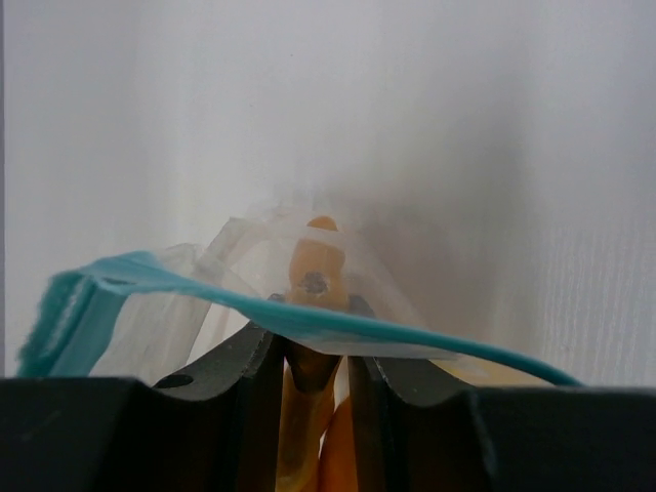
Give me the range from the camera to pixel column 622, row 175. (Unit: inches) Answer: 5.6 in
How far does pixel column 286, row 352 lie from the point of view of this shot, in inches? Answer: 4.5 in
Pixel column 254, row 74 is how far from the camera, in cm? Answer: 24.2 cm
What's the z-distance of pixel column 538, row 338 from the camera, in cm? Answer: 15.9 cm
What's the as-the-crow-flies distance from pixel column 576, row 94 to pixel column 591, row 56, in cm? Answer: 1.4 cm
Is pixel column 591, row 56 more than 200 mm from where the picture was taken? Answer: nope
